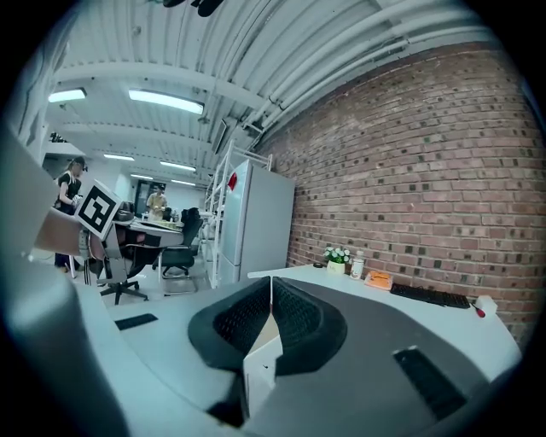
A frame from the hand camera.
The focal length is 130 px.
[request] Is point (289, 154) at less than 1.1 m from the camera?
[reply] no
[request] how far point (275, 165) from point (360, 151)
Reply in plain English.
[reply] Around 1.18 m.
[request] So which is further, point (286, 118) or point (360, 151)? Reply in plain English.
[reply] The farther one is point (286, 118).
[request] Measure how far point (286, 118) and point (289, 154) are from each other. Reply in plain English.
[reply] approx 0.66 m
